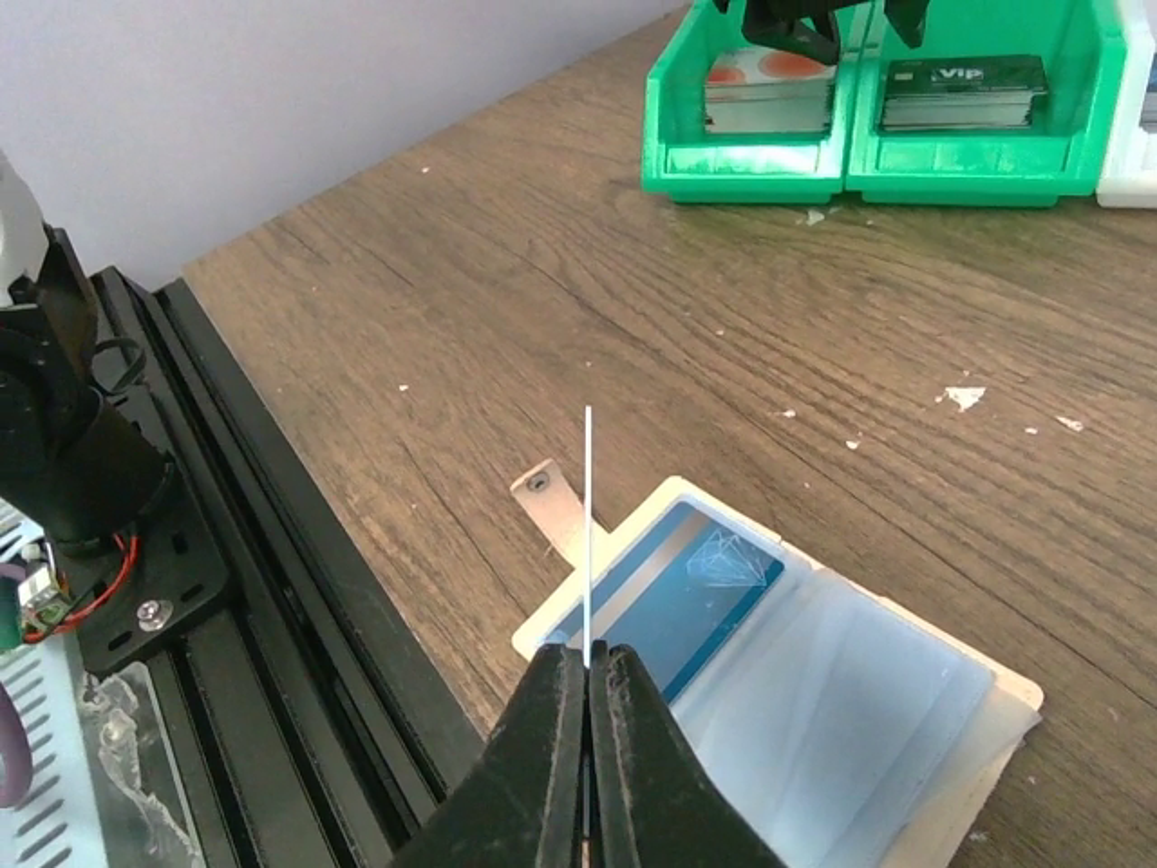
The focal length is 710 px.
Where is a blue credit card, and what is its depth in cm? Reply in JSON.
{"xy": [680, 592], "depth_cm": 27.8}
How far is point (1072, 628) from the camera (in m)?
0.246
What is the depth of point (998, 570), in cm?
26.5
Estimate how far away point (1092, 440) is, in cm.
29.2
